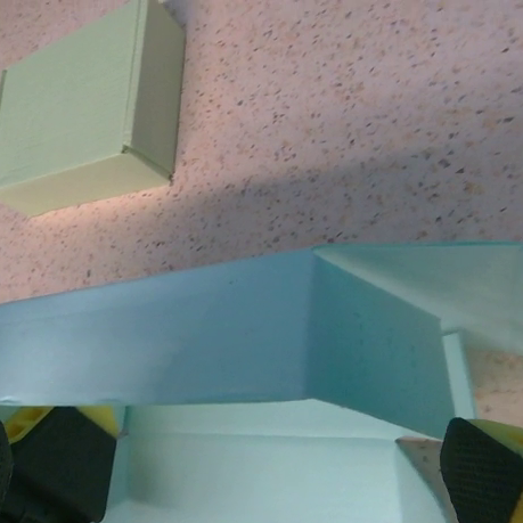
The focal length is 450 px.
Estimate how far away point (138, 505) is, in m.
0.24
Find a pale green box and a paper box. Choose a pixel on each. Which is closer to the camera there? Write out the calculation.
Pale green box: pixel (84, 124), depth ≈ 27.3 cm
Paper box: pixel (269, 376), depth ≈ 9.8 cm
Depths: 9.8 < 27.3
Answer: paper box
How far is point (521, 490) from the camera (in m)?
0.07
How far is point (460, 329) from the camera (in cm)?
16.0
